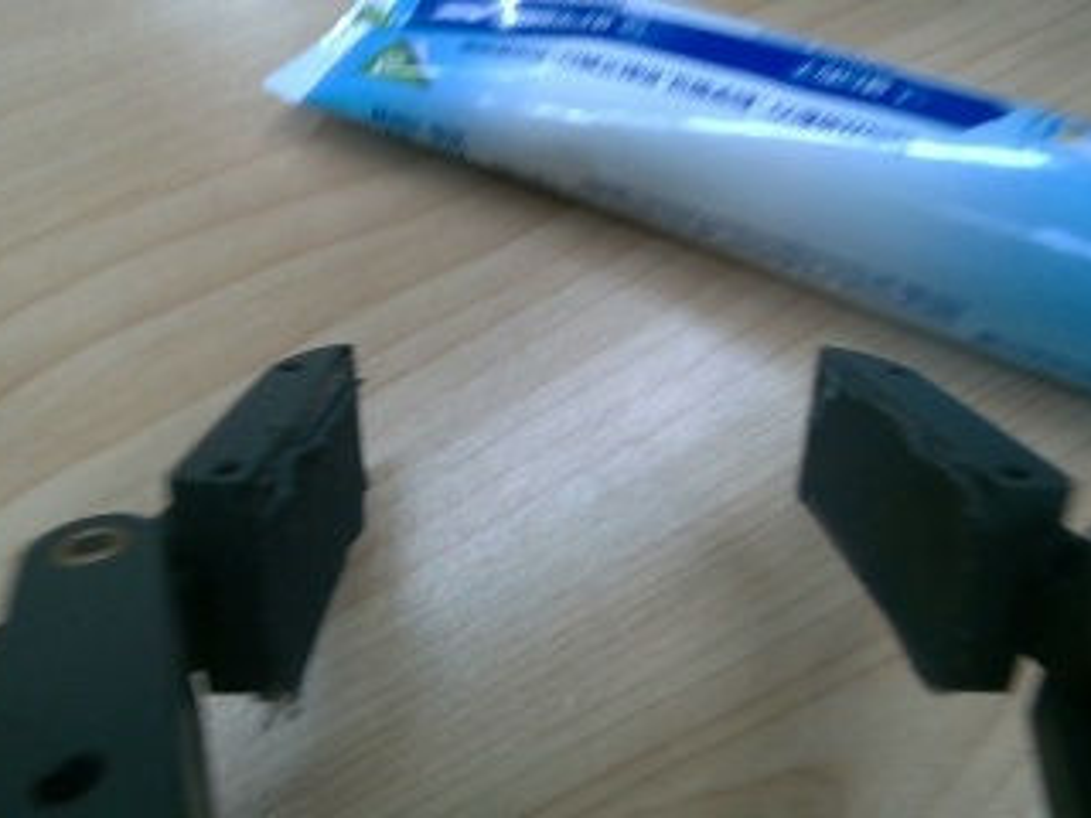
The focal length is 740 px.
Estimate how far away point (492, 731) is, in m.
0.105
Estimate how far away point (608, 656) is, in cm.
11.0
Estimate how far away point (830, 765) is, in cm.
10.5
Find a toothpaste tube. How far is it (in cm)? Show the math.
Pixel: (1051, 240)
Edges: (763, 265), (839, 53)
Apparent size = √((839 − 763)² + (265 − 53)²) = 225 px
Actual size ≈ 3.6 cm
Depth = focal length × actual size / apparent size = 740 × 3.6 / 225 = 11.8 cm
